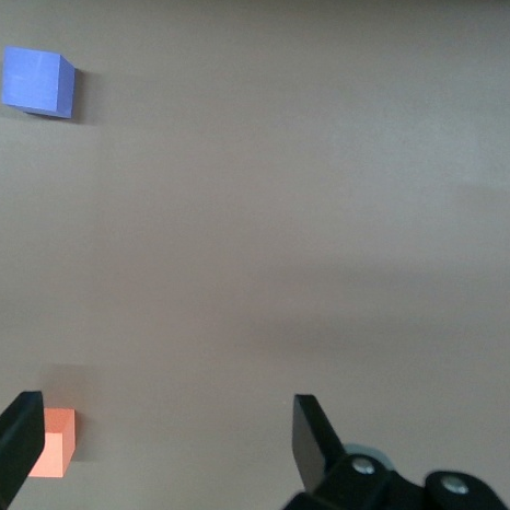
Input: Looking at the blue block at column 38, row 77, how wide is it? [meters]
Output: That'd be about 0.075 m.
